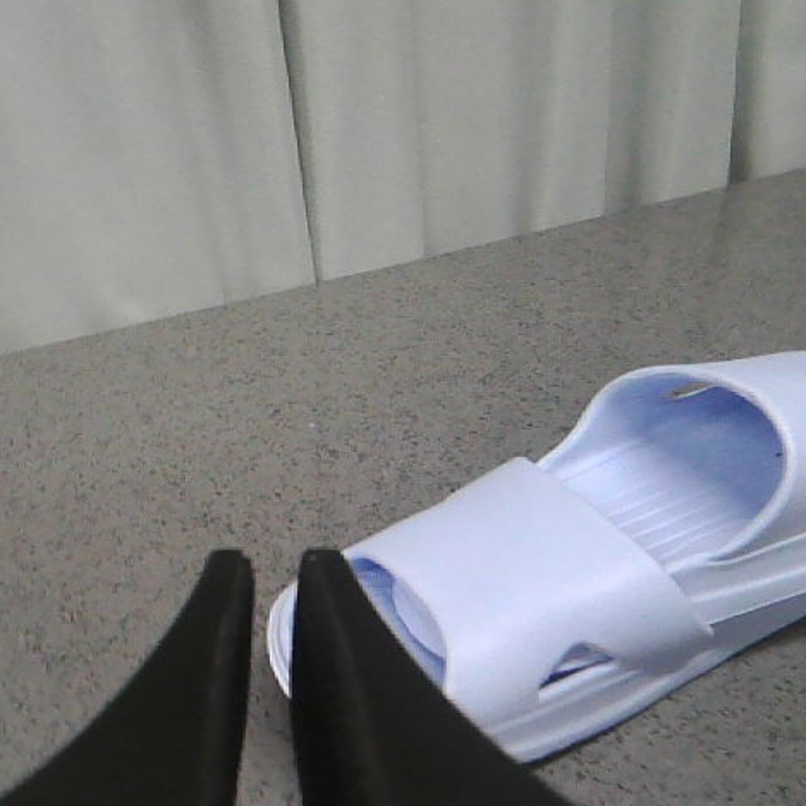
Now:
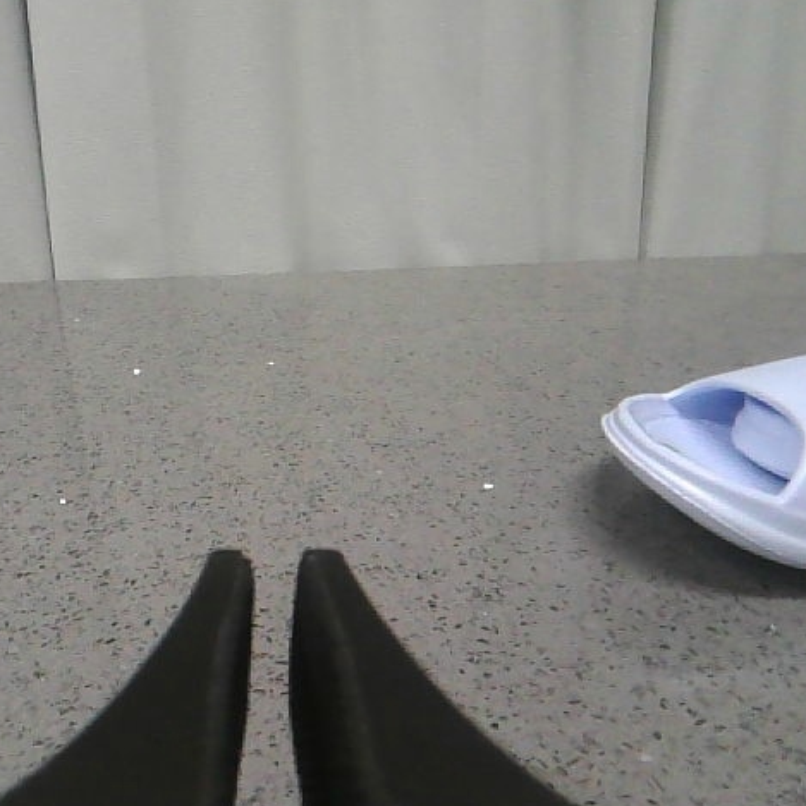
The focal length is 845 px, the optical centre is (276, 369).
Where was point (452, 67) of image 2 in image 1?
[89, 123]
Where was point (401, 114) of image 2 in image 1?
[44, 178]
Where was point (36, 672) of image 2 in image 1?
out of view
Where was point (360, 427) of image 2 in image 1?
[35, 633]
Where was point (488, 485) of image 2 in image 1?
hidden
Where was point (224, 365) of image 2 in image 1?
out of view
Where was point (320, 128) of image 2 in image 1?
out of view
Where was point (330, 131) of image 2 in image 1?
out of view
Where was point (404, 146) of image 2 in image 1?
[56, 211]
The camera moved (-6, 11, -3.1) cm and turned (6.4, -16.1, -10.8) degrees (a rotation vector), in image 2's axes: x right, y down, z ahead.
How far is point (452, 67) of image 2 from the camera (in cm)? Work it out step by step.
In image 1: (89, 123)
Lens distortion: small
With the camera's turn undone = (89, 123) rotated by (-6.4, 16.1, 10.8) degrees = (369, 218)
Parallax in y = 218 - 67 = 151 px
Pixels from centre = 218 - 369 = -151 px
Depth = (focal length × move down - pixels from centre × move ahead) / parallax = (845 × 11 - (-151) × (-3.1)) / 151 = (9295 - 468.1) / 151 = 8826.9 / 151 = 58.5 cm
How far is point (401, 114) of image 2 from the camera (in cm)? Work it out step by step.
In image 1: (44, 178)
Lens distortion: small
With the camera's turn undone = (44, 178) rotated by (-6.4, 16.1, 10.8) degrees = (317, 263)
Parallax in y = 263 - 114 = 149 px
Pixels from centre = 263 - 369 = -106 px
Depth = (focal length × move down - pixels from centre × move ahead) / parallax = (845 × 11 - (-106) × (-3.1)) / 149 = (9295 - 328.6) / 149 = 8966.4 / 149 = 60.2 cm
